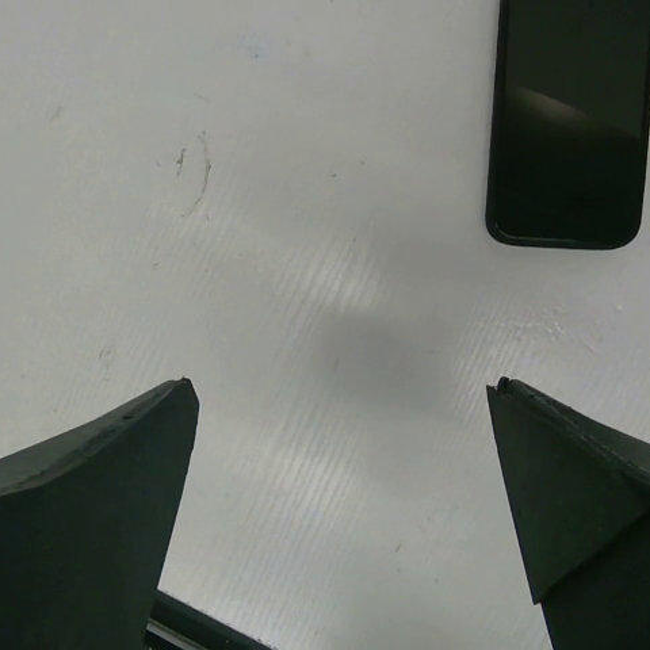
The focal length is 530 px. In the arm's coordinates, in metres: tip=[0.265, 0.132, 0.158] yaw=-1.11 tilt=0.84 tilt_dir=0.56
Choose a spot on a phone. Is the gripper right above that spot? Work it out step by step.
Phone: at (576, 60)
Going straight down, the gripper lands at: (372, 350)
Error right in the picture ~ 0.101 m
Error up in the picture ~ 0.147 m
Picture right, in the arm's axes = (cos(yaw), sin(yaw)) = (cos(-1.11), sin(-1.11)) = (0.445, -0.896)
Picture up, in the arm's axes = (-sin(yaw), cos(yaw)) = (0.896, 0.445)
Move = error right * picture right + error up * picture up = 0.101 * (0.445, -0.896) + 0.147 * (0.896, 0.445) = (0.177, -0.025) m
New position = tip + move = (0.265, 0.132) + (0.177, -0.025) = (0.442, 0.107) m
Length of the move = sqrt(0.177**2 + (-0.025)**2) = 0.179 m
Lined up (within 0.02 m)? 0.179 >= 0.02, so no
